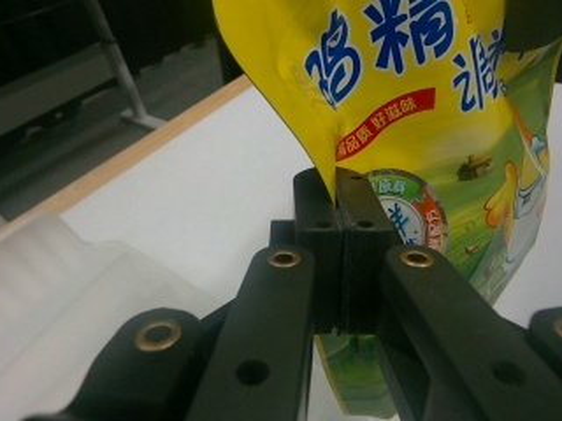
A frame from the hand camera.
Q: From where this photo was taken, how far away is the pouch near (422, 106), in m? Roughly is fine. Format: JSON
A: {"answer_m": 0.11}
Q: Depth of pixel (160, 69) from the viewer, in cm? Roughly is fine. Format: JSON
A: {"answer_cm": 234}
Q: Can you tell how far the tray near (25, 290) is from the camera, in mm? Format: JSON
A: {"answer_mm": 250}
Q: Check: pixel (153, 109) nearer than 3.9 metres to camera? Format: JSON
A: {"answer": true}
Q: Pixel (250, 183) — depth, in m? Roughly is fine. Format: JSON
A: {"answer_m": 0.39}
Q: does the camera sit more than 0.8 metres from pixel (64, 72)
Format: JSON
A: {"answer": true}
